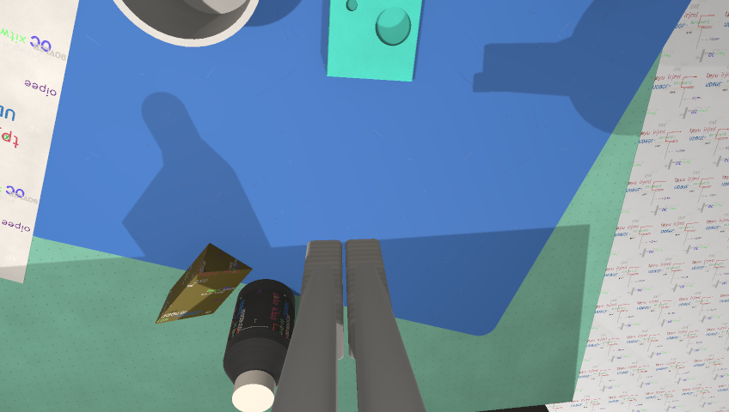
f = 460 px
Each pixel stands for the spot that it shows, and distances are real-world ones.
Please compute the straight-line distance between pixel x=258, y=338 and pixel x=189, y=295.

7 centimeters

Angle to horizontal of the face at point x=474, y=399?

0°

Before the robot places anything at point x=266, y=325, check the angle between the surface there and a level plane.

90°

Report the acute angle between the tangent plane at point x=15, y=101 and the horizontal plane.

0°

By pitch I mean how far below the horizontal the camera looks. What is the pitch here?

63°

